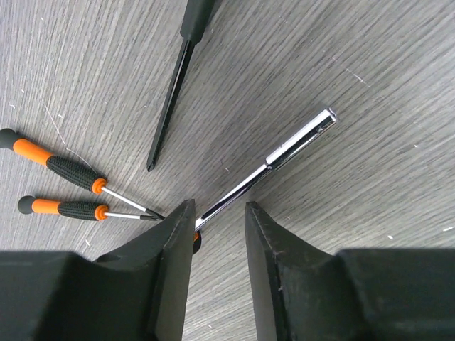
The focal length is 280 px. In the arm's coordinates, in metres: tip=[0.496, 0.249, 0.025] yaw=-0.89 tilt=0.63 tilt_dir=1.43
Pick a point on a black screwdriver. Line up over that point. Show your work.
Black screwdriver: pixel (171, 93)
Going straight down, the gripper lands at: (225, 201)
Offset right in the image ~ -0.024 m
Offset up in the image ~ 0.058 m
Image right, in the arm's axes = (cos(yaw), sin(yaw)) = (cos(-0.89), sin(-0.89)) = (0.629, -0.777)
Image up, in the arm's axes = (-sin(yaw), cos(yaw)) = (0.777, 0.629)
Move = offset right * image right + offset up * image up = -0.024 * (0.629, -0.777) + 0.058 * (0.777, 0.629) = (0.030, 0.055) m
New position = tip + move = (0.496, 0.249) + (0.030, 0.055) = (0.526, 0.304) m
Distance to move = sqrt(0.030**2 + 0.055**2) = 0.063 m
Lined up before moving (within 0.02 m)? 0.063 >= 0.02, so no
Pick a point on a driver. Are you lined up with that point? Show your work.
Driver: pixel (284, 152)
Going straight down, the gripper lands at: (225, 201)
Offset right in the image ~ 0.031 m
Offset up in the image ~ 0.034 m
Image right, in the arm's axes = (cos(yaw), sin(yaw)) = (cos(-0.89), sin(-0.89)) = (0.629, -0.777)
Image up, in the arm's axes = (-sin(yaw), cos(yaw)) = (0.777, 0.629)
Move = offset right * image right + offset up * image up = 0.031 * (0.629, -0.777) + 0.034 * (0.777, 0.629) = (0.046, -0.003) m
New position = tip + move = (0.496, 0.249) + (0.046, -0.003) = (0.542, 0.246) m
Distance to move = sqrt(0.046**2 + (-0.003)**2) = 0.046 m
Lined up (within 0.02 m)? 0.046 >= 0.02, so no
